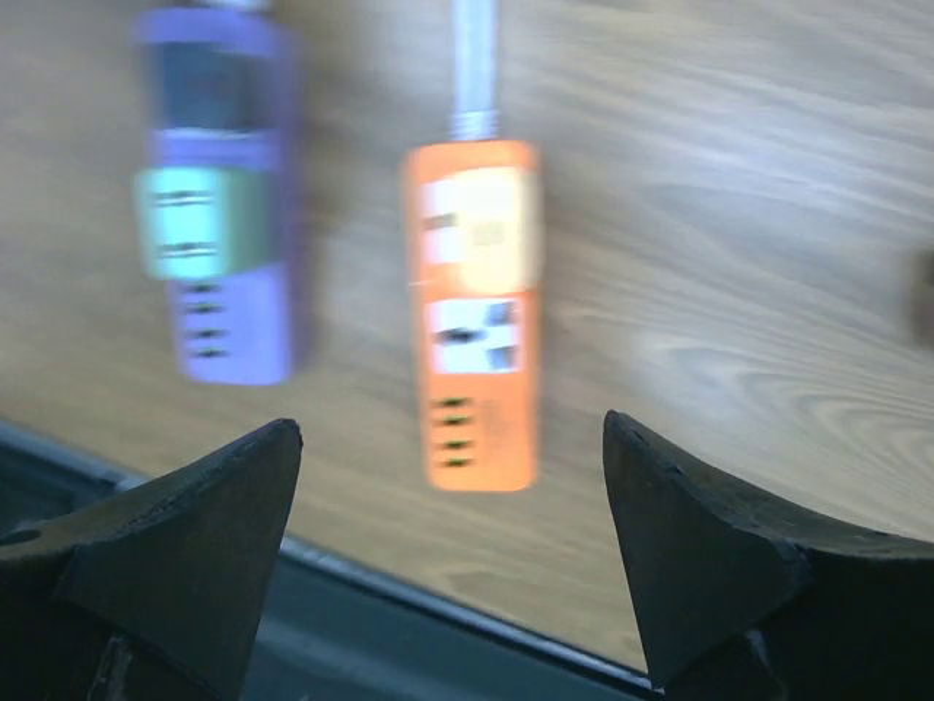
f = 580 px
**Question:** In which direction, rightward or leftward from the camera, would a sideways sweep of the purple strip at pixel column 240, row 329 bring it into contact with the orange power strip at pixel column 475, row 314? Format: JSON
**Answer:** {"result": "rightward"}

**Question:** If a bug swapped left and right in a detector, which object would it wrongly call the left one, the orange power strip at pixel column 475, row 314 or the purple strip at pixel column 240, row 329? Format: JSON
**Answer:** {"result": "the orange power strip"}

